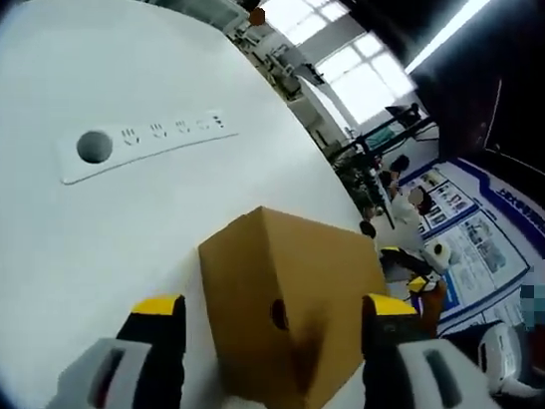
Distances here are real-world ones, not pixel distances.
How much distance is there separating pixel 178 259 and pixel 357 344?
0.192 meters

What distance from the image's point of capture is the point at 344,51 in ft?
12.630

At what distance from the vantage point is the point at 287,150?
0.502 meters

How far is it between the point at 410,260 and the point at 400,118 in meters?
1.592

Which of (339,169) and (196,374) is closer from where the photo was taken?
(196,374)

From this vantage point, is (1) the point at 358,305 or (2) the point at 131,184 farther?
(1) the point at 358,305

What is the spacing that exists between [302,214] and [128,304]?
337mm

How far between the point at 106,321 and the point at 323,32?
5787 mm

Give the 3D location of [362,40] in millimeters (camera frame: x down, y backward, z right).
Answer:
(-3958, -3550, 2182)

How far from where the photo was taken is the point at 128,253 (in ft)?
0.453

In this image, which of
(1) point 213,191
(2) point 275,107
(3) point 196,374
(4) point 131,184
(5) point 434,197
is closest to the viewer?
(3) point 196,374

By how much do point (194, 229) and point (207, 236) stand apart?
17mm

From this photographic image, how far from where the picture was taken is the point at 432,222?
2520 millimetres

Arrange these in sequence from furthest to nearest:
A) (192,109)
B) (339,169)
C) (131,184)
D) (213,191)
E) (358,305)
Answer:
1. (339,169)
2. (192,109)
3. (213,191)
4. (358,305)
5. (131,184)

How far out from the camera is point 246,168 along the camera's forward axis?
329 millimetres

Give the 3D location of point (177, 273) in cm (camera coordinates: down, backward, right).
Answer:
(6.2, -16.7, -8.5)

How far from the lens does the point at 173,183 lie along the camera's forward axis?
0.207 m

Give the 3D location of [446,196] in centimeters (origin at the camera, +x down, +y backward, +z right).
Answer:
(-16.2, -272.3, 305.5)

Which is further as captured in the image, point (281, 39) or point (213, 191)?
point (281, 39)

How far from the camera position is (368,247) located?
0.312m

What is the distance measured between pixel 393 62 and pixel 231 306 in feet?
18.586

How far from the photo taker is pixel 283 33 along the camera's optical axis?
3.941 metres

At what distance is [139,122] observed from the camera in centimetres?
20.0
